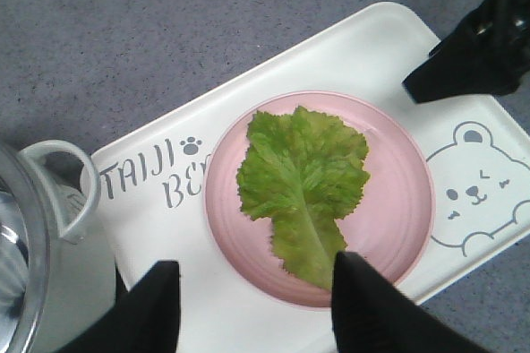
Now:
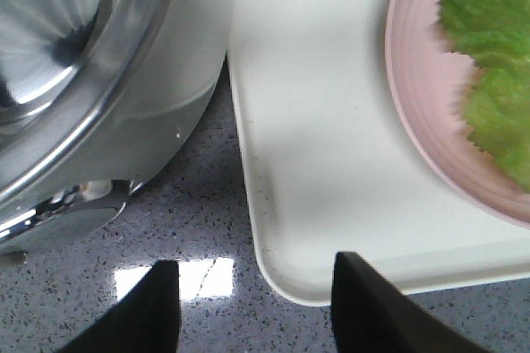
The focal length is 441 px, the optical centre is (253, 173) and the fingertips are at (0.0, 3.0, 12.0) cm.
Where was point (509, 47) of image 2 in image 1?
[281, 206]
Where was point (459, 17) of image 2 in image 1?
[252, 198]
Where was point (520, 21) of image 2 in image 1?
[283, 188]
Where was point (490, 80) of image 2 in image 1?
[278, 229]
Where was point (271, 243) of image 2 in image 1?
out of view
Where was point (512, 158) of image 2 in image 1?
[304, 270]
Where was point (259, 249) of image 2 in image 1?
out of view
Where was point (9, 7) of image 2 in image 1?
out of view
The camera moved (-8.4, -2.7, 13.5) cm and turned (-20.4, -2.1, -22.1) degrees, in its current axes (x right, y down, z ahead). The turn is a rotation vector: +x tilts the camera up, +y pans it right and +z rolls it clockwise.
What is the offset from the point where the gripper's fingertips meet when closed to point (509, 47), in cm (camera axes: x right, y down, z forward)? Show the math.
In image 1: (281, 206)
Lens distortion: small
Without the rotation = (281, 206) rotated by (20.4, 2.1, 22.1) degrees = (314, 61)
Disparity in x = 314 - 509 = -195 px
Pixels from centre = 314 - 253 = 61 px
Depth = (focal length * move right - pixels from centre * move ahead) / disparity = (441 * (-8.4) - 61 * 13.5) / (-195) = (-3704.4 - 823.5) / (-195) = -4527.9 / (-195) = 23.2 cm
Right of the camera = (x - centre x) * depth / focal length = (509 - 253) * 23.2 / 441 = 13.5 cm
Down from the camera = (y - centre y) * depth / focal length = (47 - 173) * 23.2 / 441 = -6.6 cm
Offset = (right, down, depth) - fingertips = (13.5, -6.6, 23.2) - (0.0, 3.0, 12.0) = (13.5, -9.6, 11.2) cm
If I closed now, would that point be between the fingertips? no
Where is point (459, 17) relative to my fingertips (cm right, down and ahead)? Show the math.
In image 1: (252, 198)
Lens distortion: small
Without the rotation = (252, 198) rotated by (20.4, 2.1, 22.1) degrees = (290, 42)
Disparity in x = 290 - 459 = -169 px
Pixels from centre = 290 - 253 = 37 px
Depth = (focal length * move right - pixels from centre * move ahead) / disparity = (441 * (-8.4) - 37 * 13.5) / (-169) = (-3704.4 - 499.5) / (-169) = -4203.9 / (-169) = 24.9 cm
Right of the camera = (x - centre x) * depth / focal length = (459 - 253) * 24.9 / 441 = 11.6 cm
Down from the camera = (y - centre y) * depth / focal length = (17 - 173) * 24.9 / 441 = -8.8 cm
Offset = (right, down, depth) - fingertips = (11.6, -8.8, 24.9) - (0.0, 3.0, 12.0) = (11.6, -11.8, 12.9) cm
If I closed now, would that point be between the fingertips? no
